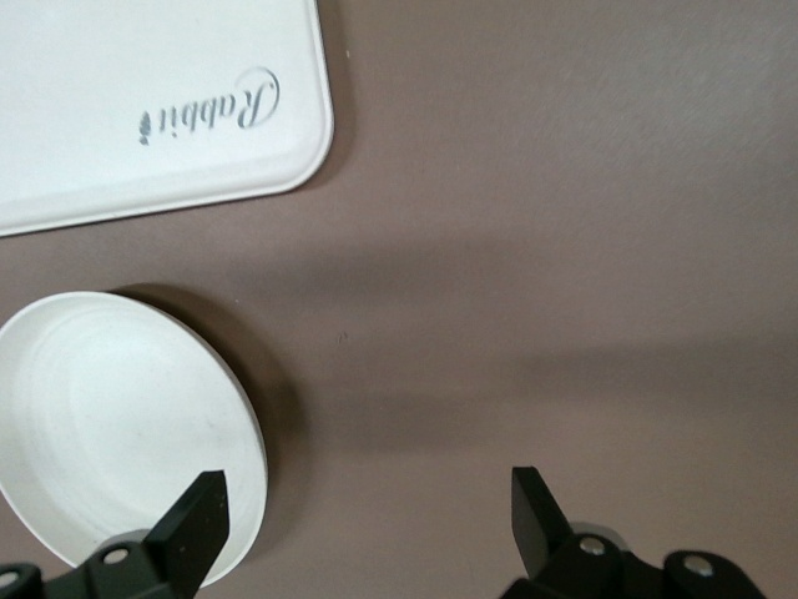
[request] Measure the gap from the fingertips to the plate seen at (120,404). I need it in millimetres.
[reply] 219 millimetres
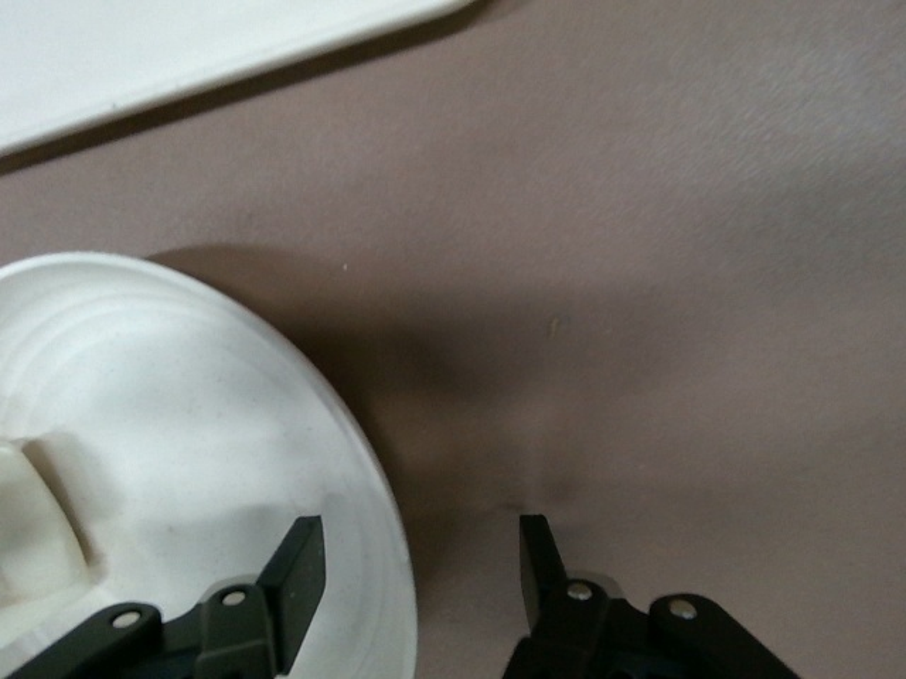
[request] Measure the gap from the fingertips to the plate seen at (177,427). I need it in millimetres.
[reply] 92 millimetres
